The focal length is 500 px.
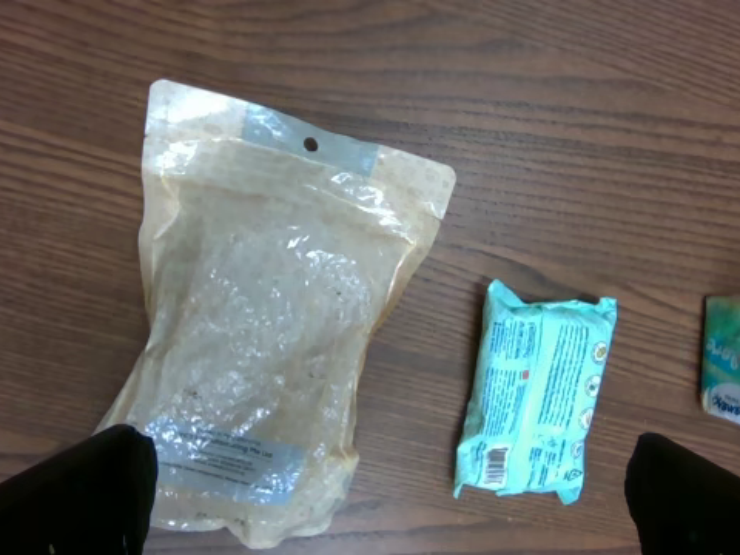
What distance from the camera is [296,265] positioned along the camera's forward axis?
0.250 meters

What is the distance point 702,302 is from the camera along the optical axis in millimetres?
310

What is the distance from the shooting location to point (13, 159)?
10.44 inches

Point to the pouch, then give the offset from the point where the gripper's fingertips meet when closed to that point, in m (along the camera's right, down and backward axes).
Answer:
(261, 370), offset (-0.056, 0.012, -0.156)

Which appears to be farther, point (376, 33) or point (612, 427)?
point (612, 427)

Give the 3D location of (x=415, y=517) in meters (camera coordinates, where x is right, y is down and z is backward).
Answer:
(0.028, 0.146, -0.303)

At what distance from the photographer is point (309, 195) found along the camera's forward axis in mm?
255

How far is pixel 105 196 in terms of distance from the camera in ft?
0.889

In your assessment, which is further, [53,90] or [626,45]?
[626,45]

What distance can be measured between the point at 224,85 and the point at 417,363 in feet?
0.620

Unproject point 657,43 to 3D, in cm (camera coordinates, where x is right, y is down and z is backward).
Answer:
(17.4, -14.1, -29.4)

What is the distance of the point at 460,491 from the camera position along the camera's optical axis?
0.999ft

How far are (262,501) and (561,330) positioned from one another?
0.183 metres

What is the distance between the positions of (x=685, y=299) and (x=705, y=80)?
136mm

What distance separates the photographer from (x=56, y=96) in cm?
26.5

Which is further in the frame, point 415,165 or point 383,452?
point 383,452

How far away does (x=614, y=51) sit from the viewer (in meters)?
0.292

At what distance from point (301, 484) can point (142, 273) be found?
5.30 inches
